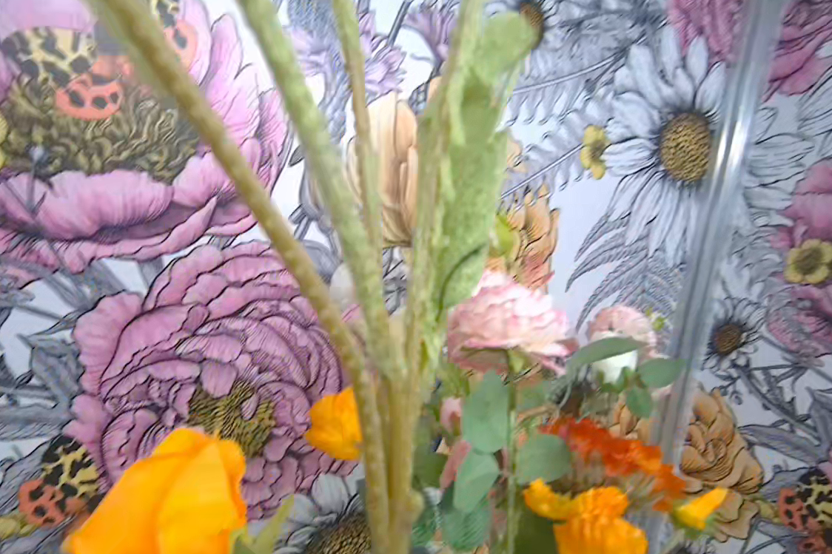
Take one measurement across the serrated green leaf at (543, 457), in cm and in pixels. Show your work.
Physical size ≈ 3.5 cm
Edges: (515, 457), (571, 457)
Size in pixels = 571 - 515 = 56 px
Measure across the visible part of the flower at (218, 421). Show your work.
Physical size ≈ 28.4 cm
Edges: (146, 293), (270, 514)
Size in pixels = sqrt((270 - 146)^2 + (514 - 293)^2) = 253 px
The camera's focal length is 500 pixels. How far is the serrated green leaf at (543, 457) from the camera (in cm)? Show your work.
Distance = focal length * physical size / size in pixels = 500 * 3.5 / 56 = 31.2 cm
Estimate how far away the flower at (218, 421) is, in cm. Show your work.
Distance = focal length * physical size / size in pixels = 500 * 28.4 / 253 = 56.1 cm
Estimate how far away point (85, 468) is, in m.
0.51
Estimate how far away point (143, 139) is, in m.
0.48
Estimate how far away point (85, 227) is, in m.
0.47
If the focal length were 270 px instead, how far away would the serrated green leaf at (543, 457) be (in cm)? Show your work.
Distance = focal length * physical size / size in pixels = 270 * 3.5 / 56 = 16.9 cm
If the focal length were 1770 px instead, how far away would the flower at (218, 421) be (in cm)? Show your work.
Distance = focal length * physical size / size in pixels = 1770 * 28.4 / 253 = 198.7 cm
